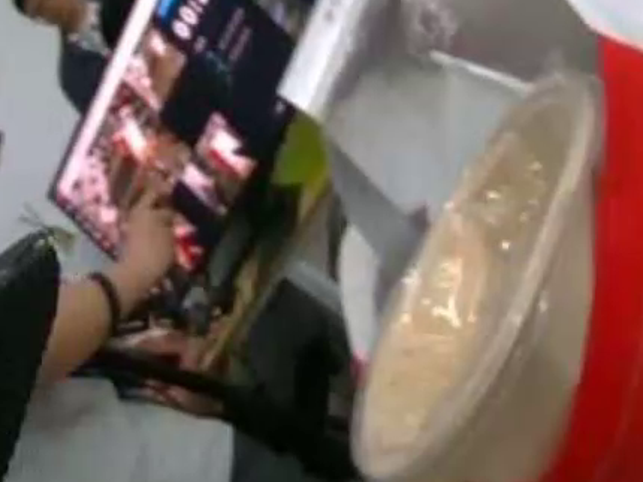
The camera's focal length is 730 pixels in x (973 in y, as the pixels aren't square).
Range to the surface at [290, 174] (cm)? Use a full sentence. In this image, the depth of the surface at [290, 174] is roughly 140.3 centimeters.
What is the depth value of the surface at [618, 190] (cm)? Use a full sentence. Relative to the camera, the surface at [618, 190] sits at a depth of 25.8 centimeters.
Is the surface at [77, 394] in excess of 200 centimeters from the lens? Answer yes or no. No.
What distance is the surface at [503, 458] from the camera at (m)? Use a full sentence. Along the camera's viewing axis, the surface at [503, 458] is 0.269 meters out.
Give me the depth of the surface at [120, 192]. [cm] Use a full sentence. The depth of the surface at [120, 192] is 140.4 centimeters.
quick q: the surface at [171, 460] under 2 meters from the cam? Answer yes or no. Yes.
